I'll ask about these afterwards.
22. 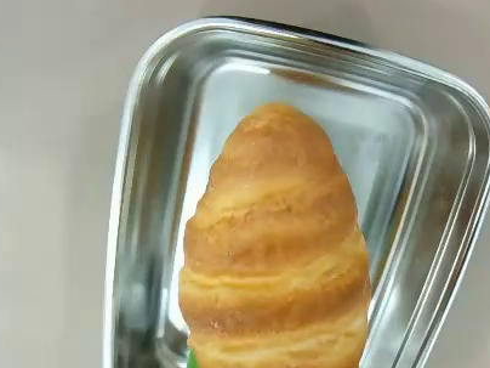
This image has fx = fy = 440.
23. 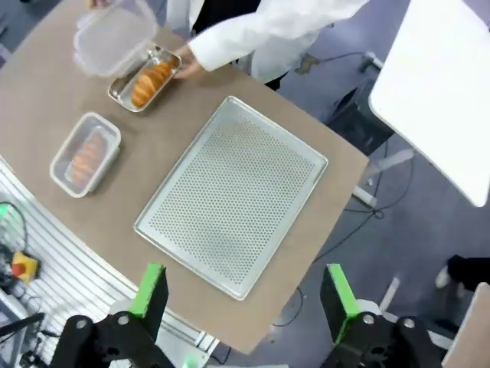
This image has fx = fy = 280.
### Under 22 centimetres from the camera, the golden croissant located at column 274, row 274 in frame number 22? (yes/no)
Yes.

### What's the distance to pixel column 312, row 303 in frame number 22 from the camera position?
9.9 centimetres.

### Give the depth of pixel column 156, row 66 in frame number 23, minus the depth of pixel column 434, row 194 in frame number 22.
47.1 centimetres.

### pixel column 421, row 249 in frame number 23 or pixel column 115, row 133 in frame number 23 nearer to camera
Pixel column 115, row 133 in frame number 23.

